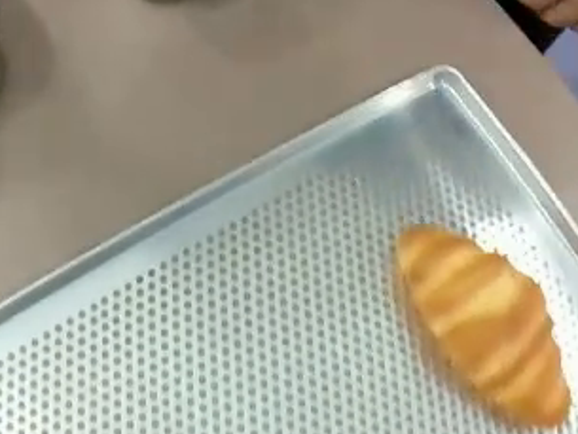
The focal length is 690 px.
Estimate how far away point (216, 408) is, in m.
0.384
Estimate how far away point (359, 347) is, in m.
0.402
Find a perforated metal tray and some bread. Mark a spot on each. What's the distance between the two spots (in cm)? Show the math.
Perforated metal tray: at (220, 364), depth ≈ 39.1 cm
Bread: at (482, 311), depth ≈ 36.6 cm
Gap in the image plane ≈ 14.8 cm
Depth gap = 39.1 - 36.6 = 2.5 cm
Distance = sqrt(gap in the image plane^2 + depth gap^2) = sqrt(14.8^2 + 2.5^2) = 15.0 cm
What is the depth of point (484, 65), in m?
0.469
